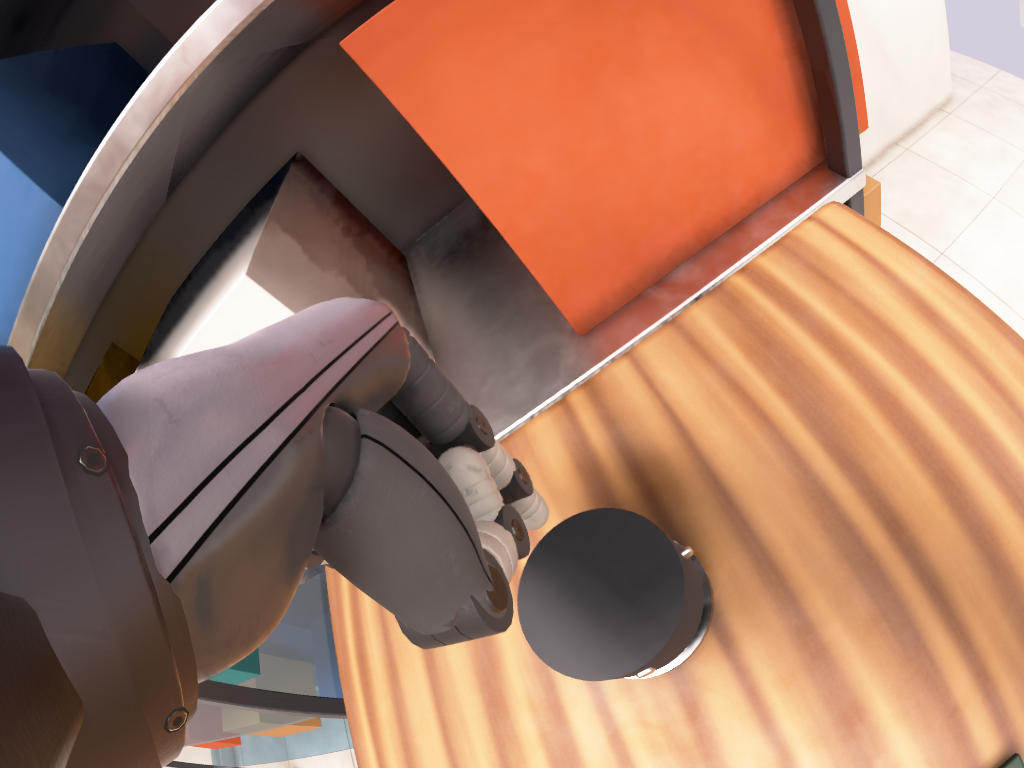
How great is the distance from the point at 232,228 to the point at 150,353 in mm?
235

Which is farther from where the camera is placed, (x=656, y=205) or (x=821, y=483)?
(x=656, y=205)

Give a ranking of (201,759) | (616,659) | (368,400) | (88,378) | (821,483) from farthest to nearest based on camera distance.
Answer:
(201,759)
(88,378)
(821,483)
(616,659)
(368,400)

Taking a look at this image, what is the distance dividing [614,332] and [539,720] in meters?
0.381

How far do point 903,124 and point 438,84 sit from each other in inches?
74.63

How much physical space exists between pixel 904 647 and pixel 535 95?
432mm

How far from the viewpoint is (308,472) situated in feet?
0.202

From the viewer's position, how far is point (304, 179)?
607 mm

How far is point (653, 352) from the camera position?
30.7cm

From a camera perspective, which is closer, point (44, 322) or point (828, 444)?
point (828, 444)

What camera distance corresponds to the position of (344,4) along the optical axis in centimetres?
42.6

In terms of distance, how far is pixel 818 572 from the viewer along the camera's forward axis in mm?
181

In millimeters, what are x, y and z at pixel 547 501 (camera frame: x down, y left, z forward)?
(76, -23, 293)

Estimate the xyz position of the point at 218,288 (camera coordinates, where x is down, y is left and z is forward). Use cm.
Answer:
(-9.3, 28.7, 38.3)

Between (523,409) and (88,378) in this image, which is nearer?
(523,409)

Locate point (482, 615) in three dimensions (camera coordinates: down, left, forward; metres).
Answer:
(0.048, 0.006, 0.087)

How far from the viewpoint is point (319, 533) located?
0.235 ft

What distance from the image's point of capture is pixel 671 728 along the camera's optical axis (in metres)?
0.178

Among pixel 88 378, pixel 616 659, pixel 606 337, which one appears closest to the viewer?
pixel 616 659

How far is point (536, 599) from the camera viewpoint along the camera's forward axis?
7.45 inches

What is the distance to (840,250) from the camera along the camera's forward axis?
258mm

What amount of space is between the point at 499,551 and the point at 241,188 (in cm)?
86.1

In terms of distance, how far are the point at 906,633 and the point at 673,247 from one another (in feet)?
1.379
